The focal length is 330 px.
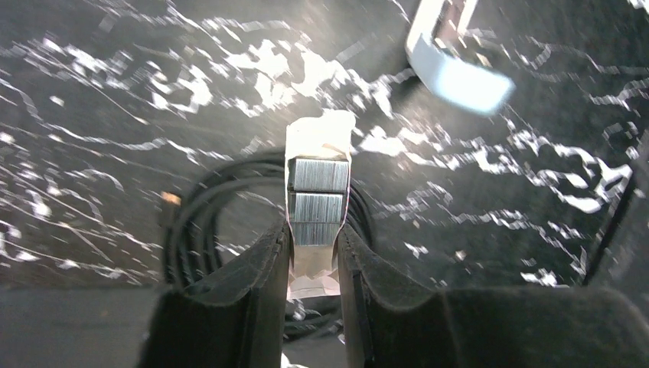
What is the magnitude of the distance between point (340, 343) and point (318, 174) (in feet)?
0.615

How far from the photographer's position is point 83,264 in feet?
0.838

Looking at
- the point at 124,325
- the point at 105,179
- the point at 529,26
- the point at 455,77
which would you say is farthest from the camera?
the point at 105,179

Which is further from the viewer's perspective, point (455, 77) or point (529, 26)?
point (529, 26)

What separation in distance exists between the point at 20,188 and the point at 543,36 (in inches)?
15.43

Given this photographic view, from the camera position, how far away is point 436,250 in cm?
25.1

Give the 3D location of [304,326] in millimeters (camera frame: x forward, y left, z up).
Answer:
(259, 11, -110)

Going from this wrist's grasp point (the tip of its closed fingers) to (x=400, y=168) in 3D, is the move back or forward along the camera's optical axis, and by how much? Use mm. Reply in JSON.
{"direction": "forward", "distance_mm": 91}

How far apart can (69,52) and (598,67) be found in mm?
369

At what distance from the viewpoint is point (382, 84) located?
0.230 metres

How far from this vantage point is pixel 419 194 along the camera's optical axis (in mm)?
244

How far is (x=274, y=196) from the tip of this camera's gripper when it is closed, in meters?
0.100

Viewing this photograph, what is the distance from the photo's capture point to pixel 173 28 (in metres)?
0.225

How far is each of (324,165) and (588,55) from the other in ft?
0.728

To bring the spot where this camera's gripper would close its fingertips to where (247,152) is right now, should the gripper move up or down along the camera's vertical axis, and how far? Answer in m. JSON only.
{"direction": "up", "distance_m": 0.043}

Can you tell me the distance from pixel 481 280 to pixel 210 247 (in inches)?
8.27

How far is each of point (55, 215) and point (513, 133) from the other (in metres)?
0.345

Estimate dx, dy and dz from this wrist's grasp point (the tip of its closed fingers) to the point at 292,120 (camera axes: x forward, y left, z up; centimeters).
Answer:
(8.6, 1.6, 6.5)

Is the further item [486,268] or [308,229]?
[486,268]

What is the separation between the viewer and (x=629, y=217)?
0.816ft

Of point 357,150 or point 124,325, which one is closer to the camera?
point 124,325

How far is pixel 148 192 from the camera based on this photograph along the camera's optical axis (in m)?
0.245

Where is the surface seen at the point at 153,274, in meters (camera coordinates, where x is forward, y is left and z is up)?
(0.256, 0.129, -0.068)

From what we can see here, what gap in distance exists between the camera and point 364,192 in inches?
9.60

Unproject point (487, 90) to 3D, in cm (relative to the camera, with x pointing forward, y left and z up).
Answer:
(12.3, -6.3, 3.6)

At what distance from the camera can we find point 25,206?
0.812 feet

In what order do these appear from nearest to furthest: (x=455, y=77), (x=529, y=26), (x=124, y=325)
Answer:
1. (x=124, y=325)
2. (x=455, y=77)
3. (x=529, y=26)
